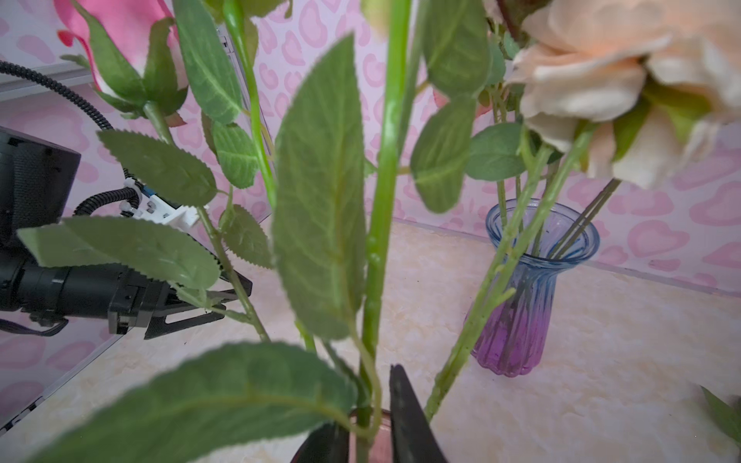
**If you stuck a marker halfway between the stem located at [467, 338] and the rose located at [644, 61], which side of the marker would the stem located at [467, 338] be on, right or left?**
Left.

**If pixel rows were numbered from the bottom of the photo upward, which of the rose located at [644, 61] or the purple-blue vase located at [508, 351] would sit on a higher-numbered row?**
The rose.

**If an editor dragged the two together until they overlapped, respecting occlusion by depth, which of the stem located at [467, 338] or the purple-blue vase located at [508, 351] would stay fully visible?**
The stem.

**Flicking between left and right images of a stereo camera here, which would appear to jump less: the purple-blue vase located at [508, 351] or the stem located at [467, 338]?**
The purple-blue vase.

**In a photo editor, should I drag the stem located at [467, 338] left or right to bring it horizontally closer to the rose located at [644, 61]?**
Right.

